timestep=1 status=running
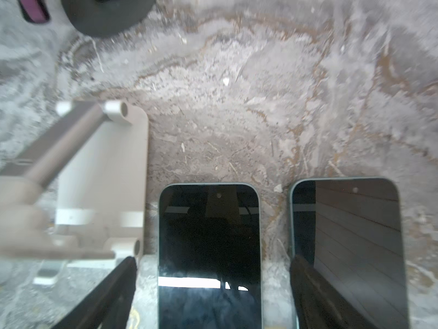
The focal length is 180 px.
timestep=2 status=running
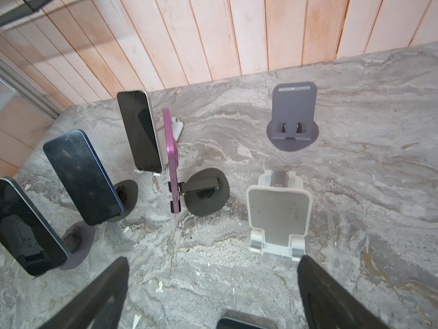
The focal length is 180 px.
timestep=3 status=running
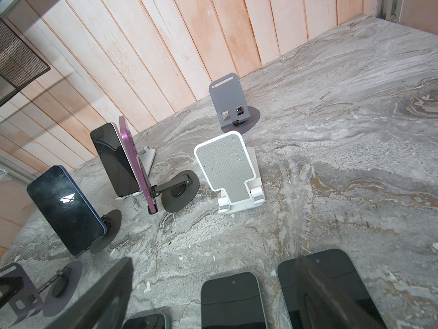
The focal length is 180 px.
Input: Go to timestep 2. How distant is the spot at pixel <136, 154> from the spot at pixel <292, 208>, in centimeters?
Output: 30.0 cm
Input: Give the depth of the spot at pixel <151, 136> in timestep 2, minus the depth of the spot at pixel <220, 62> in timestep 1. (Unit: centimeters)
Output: 18.4 cm
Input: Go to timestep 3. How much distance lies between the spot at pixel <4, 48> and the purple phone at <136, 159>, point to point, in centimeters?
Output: 51.7 cm
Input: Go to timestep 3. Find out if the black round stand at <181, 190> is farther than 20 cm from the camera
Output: yes
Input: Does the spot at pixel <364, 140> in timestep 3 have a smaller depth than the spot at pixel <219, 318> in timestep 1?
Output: no
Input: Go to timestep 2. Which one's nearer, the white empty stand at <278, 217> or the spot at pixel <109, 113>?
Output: the white empty stand at <278, 217>
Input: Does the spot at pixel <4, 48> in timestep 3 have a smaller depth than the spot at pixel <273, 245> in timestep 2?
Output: no
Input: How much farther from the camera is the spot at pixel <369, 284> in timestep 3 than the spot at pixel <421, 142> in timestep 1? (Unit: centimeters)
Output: 3.1 cm
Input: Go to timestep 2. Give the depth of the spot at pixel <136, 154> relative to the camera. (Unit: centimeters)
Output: 36.2 cm
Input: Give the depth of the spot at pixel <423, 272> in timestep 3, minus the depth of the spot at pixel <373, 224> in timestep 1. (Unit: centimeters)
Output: 3.6 cm
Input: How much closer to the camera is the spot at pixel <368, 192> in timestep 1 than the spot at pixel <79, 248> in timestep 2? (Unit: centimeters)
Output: 21.3 cm
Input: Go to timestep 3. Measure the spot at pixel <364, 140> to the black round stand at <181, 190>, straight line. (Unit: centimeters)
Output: 28.8 cm
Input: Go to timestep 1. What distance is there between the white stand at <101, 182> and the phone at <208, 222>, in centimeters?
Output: 8.7 cm
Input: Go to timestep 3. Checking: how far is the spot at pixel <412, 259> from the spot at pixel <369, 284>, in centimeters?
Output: 4.1 cm
